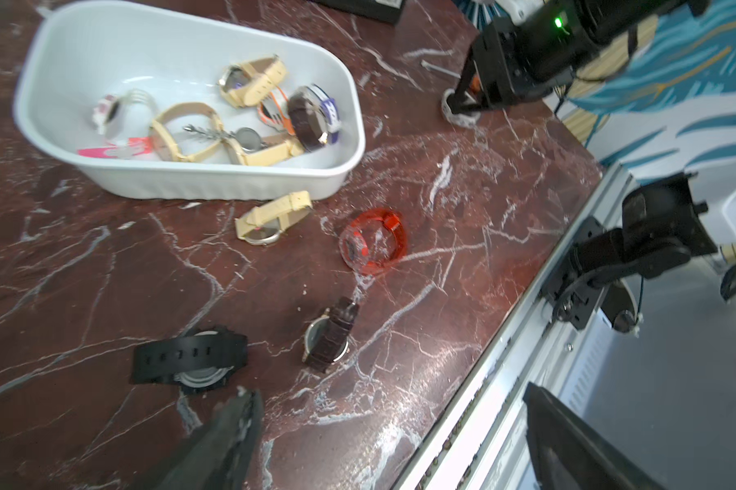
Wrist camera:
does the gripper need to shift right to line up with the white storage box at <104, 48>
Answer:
nope
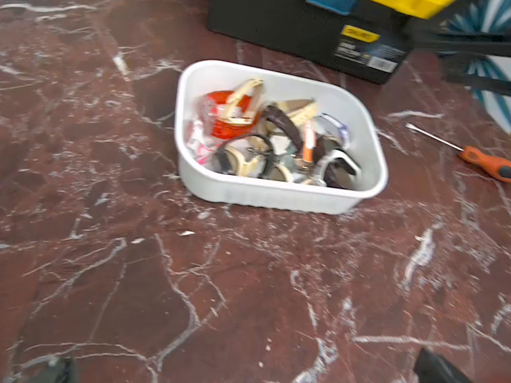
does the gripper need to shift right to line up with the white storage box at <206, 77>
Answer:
nope
